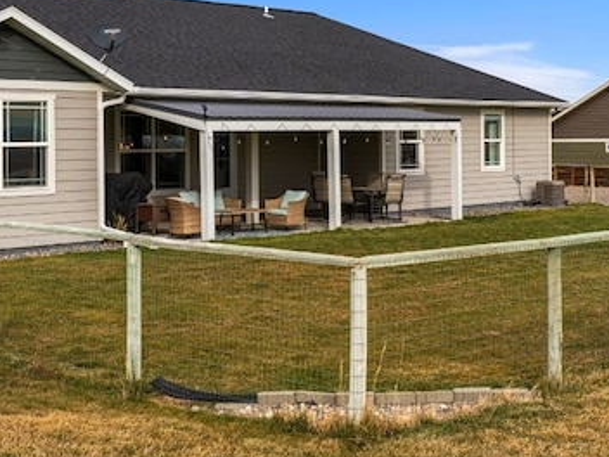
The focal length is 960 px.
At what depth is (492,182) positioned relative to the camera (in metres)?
23.8

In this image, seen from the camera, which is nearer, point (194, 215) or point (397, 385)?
point (397, 385)

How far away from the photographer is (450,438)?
214 inches

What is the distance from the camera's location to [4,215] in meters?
15.2

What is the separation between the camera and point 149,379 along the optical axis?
7100 millimetres

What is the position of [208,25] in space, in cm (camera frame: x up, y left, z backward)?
(490, 230, -2339)

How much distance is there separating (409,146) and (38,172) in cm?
1001

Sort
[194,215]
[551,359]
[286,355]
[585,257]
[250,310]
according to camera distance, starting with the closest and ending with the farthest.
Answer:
1. [551,359]
2. [286,355]
3. [250,310]
4. [585,257]
5. [194,215]

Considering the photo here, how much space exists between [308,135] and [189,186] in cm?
344

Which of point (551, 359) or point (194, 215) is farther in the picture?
point (194, 215)

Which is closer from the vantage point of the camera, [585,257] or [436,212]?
[585,257]

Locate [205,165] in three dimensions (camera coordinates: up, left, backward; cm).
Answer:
(108, 168, -1656)

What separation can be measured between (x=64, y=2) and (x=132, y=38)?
2385mm

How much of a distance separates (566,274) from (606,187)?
2484 centimetres

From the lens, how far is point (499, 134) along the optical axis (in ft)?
79.0

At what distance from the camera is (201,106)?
695 inches

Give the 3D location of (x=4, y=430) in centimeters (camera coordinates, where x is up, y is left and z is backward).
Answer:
(-116, 172, -569)

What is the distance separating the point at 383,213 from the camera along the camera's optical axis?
21.4 m

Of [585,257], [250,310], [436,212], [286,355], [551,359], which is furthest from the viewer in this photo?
[436,212]

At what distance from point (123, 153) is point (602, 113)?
97.7 feet

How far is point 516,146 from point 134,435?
66.0ft

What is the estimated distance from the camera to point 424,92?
2252cm

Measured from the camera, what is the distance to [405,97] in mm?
21941
